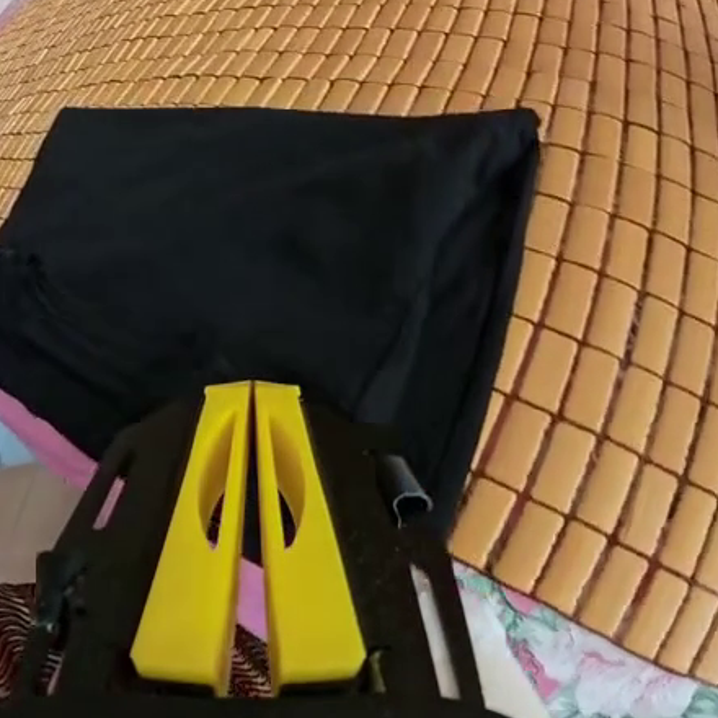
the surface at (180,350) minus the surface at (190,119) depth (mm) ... -61
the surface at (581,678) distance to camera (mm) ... 157
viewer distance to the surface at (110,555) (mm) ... 62
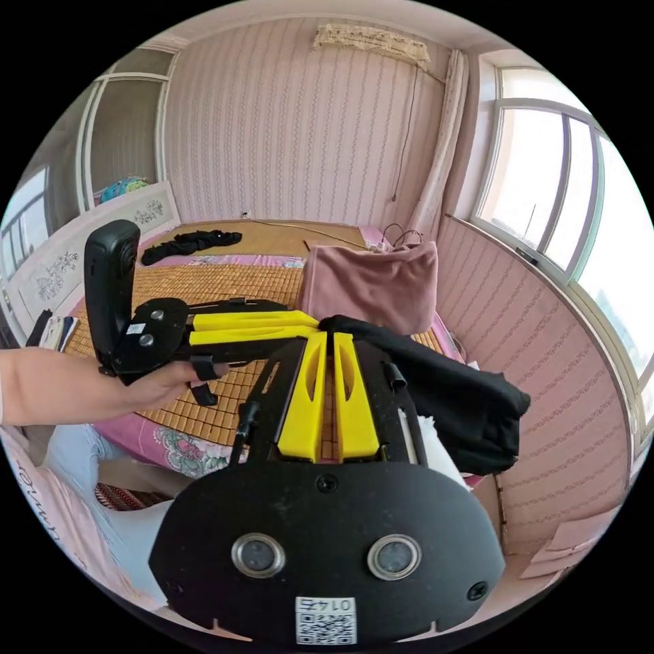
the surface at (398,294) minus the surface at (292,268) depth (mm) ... -495
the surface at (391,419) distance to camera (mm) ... 66
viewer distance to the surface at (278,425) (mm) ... 64
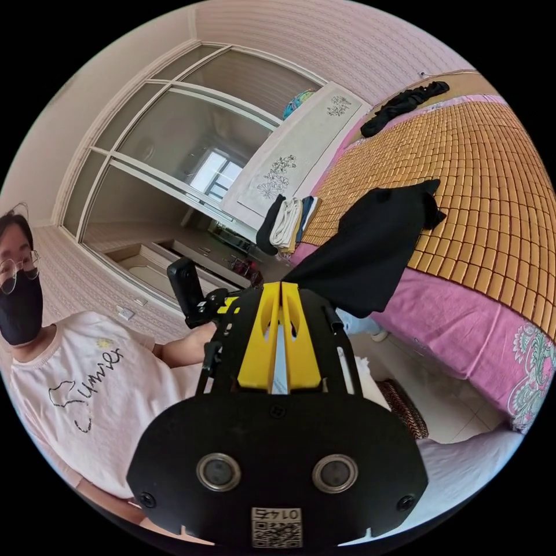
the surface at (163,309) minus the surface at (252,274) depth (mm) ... -2343
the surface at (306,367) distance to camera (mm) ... 62
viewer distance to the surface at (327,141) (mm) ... 896
